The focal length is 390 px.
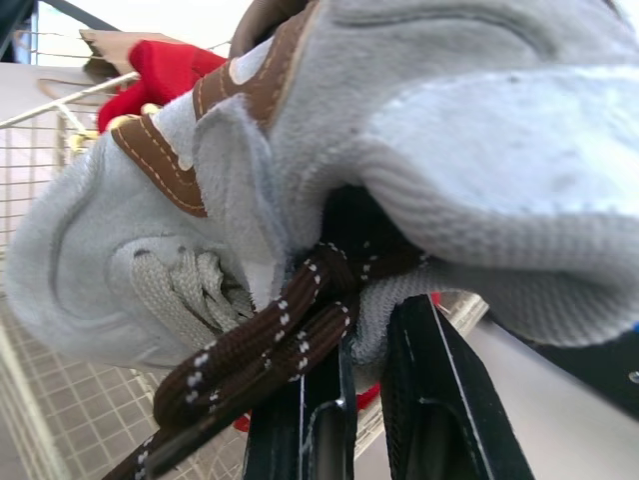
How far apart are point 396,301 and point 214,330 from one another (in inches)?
1.75

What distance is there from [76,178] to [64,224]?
0.038ft

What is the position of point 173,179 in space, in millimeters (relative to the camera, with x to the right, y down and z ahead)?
(-32, -14, 85)

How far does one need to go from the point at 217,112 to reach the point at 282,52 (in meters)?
0.01

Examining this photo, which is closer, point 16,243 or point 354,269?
point 354,269

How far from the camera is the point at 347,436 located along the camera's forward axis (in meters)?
0.06

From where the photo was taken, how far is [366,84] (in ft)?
0.19

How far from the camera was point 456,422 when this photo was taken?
5.7 centimetres

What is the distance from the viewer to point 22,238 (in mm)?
95

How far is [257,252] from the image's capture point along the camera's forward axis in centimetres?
6.9

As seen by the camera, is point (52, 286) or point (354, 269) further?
point (52, 286)

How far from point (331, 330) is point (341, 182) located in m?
0.02

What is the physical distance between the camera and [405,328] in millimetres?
67

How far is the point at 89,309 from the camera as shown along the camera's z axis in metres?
0.10

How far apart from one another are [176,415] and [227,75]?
0.06 m

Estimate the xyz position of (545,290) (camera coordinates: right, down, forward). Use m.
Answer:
(0.034, 0.007, 0.058)

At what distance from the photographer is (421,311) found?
0.07 m

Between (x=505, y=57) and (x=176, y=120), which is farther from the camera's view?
(x=176, y=120)

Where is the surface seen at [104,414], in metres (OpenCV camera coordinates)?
(-0.138, 0.110, 0.246)

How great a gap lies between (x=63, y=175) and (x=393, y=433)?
0.306 feet

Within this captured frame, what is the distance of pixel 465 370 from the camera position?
0.204 ft
